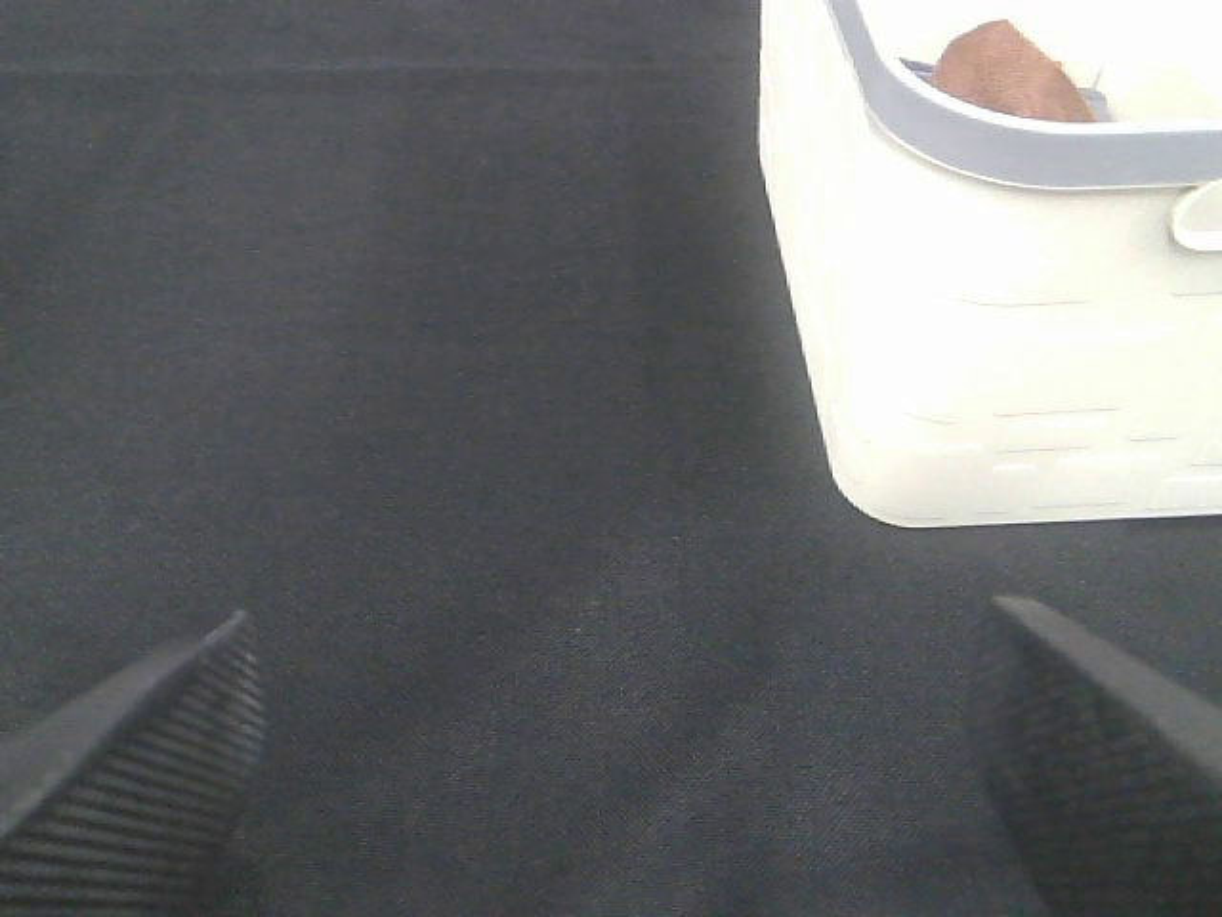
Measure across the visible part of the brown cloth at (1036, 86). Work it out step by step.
Physical size ~ 8.0 cm
Edge pixels: (952, 44), (1097, 117)
Apparent size = sqrt((1097 - 952)**2 + (117 - 44)**2) = 162 px
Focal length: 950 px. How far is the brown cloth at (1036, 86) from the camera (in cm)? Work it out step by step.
Depth = focal length * physical size / apparent size = 950 * 8.0 / 162 = 46.9 cm
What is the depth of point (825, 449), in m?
0.450
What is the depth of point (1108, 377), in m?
0.334
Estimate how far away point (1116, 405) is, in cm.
34.7
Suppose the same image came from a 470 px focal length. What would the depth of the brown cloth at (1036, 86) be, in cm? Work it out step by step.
Depth = focal length * physical size / apparent size = 470 * 8.0 / 162 = 23.2 cm
